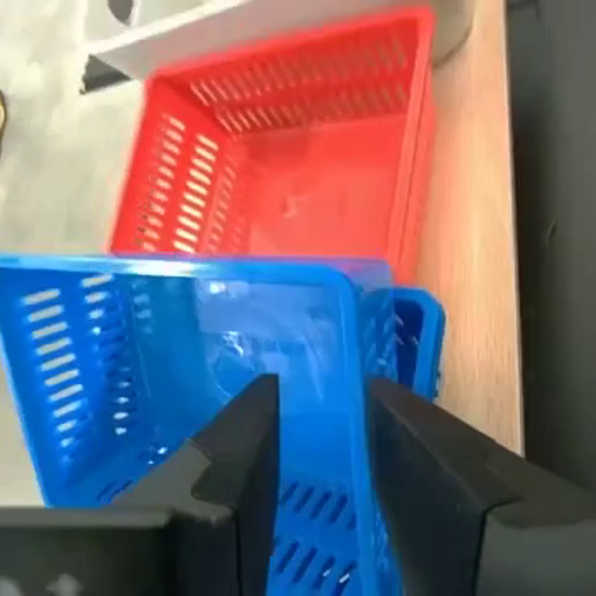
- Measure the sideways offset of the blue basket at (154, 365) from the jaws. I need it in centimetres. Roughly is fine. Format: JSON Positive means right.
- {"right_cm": -7}
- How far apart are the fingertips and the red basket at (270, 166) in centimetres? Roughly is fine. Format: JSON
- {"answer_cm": 22}
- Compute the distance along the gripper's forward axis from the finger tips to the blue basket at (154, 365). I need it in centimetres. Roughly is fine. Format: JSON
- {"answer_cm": 12}
